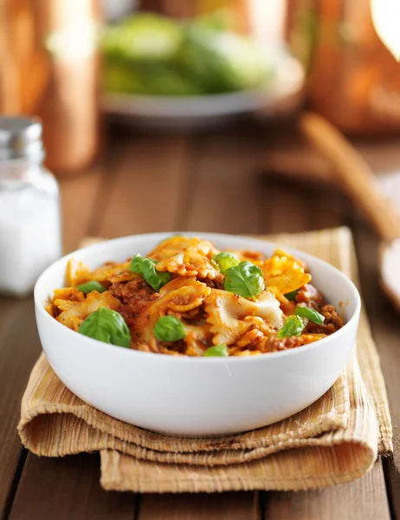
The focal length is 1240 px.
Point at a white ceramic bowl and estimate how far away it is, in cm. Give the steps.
Position in the image: (196, 378)
Edge pixels: (45, 352), (344, 365)
Size in pixels = √((344 - 45)² + (365 - 352)²) = 299 px
Physical size ≈ 15.0 cm
Distance from the camera = focal length × physical size / size in pixels = 1240 × 15.0 / 299 = 62.2 cm
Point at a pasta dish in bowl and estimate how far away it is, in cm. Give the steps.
Position in the image: (196, 331)
Edge pixels: (37, 323), (354, 336)
Size in pixels = √((354 - 37)² + (336 - 323)²) = 317 px
Physical size ≈ 16.5 cm
Distance from the camera = focal length × physical size / size in pixels = 1240 × 16.5 / 317 = 64.5 cm
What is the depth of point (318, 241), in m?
0.886
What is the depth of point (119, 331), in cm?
63.6
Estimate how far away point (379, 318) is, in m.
0.826
